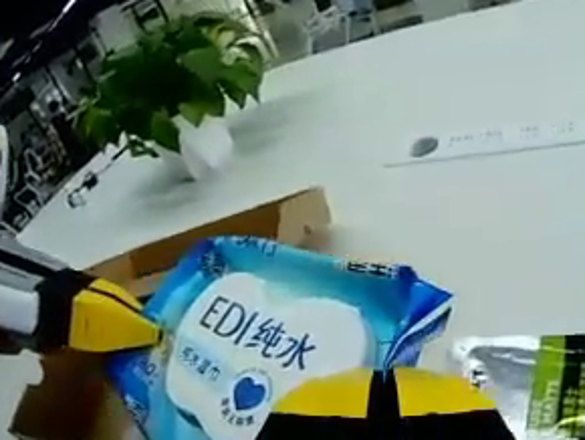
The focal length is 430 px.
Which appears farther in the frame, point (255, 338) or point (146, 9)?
point (146, 9)

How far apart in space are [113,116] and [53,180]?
541.1 centimetres

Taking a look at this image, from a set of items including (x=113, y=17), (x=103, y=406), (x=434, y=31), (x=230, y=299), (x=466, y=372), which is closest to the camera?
(x=230, y=299)

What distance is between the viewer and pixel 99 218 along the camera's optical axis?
955 mm

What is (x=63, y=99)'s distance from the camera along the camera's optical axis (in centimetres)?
553.3

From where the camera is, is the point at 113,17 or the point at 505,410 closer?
the point at 505,410

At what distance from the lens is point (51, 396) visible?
0.365 meters

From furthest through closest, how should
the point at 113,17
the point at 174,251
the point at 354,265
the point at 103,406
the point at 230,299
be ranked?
the point at 113,17 → the point at 174,251 → the point at 103,406 → the point at 230,299 → the point at 354,265

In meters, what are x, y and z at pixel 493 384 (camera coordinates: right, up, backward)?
(0.120, -0.107, -0.232)

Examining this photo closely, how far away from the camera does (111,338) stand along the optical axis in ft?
0.645

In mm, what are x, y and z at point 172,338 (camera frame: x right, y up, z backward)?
(-61, -58, -201)

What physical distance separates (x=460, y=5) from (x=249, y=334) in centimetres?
313.0

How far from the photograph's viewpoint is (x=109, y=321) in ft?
0.644

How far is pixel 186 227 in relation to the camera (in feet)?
2.150

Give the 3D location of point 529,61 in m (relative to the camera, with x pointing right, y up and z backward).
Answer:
(0.340, 0.232, -0.519)

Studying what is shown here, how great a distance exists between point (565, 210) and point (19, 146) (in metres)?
6.368

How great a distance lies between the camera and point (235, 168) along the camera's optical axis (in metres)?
0.743

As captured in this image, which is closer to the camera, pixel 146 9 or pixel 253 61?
pixel 253 61

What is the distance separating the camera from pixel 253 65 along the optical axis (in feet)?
2.337

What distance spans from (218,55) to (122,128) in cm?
20.9

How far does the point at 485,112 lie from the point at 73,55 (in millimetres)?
6686

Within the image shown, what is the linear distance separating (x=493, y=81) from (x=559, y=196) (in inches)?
11.13

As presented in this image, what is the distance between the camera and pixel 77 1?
5.266 meters
